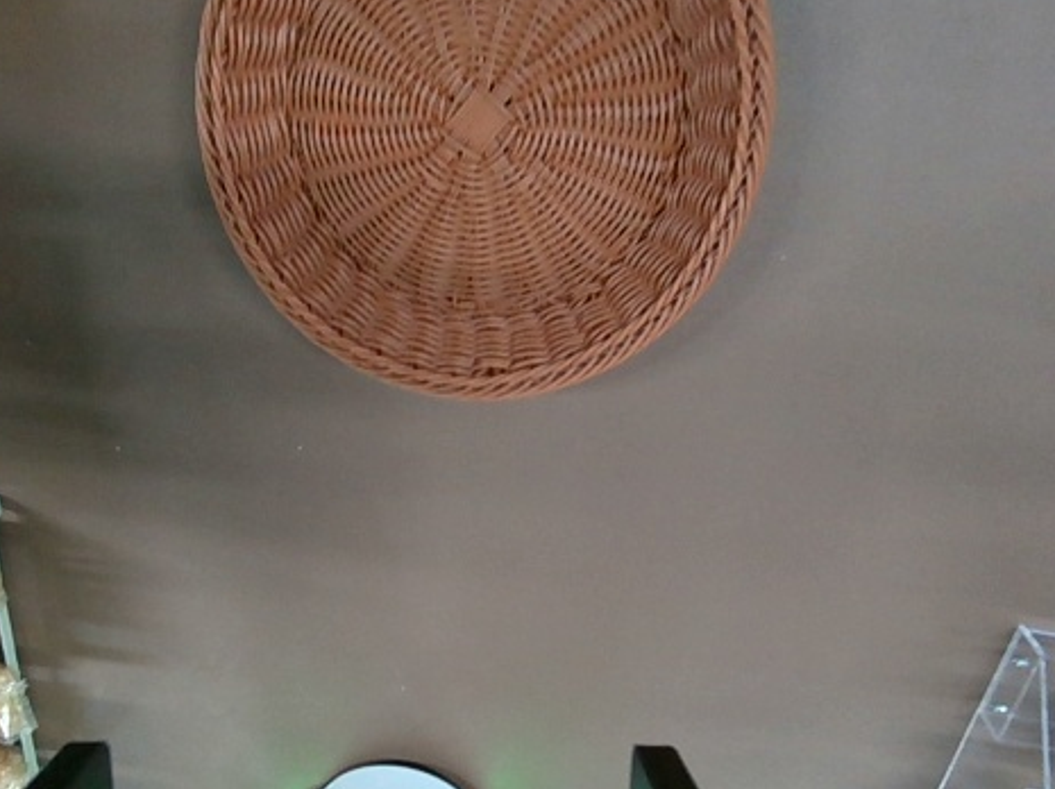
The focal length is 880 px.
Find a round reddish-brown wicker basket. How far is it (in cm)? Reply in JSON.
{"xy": [486, 134], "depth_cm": 48.4}
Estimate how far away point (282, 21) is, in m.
0.47
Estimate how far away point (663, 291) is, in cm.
46.9
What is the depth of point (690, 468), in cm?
57.3
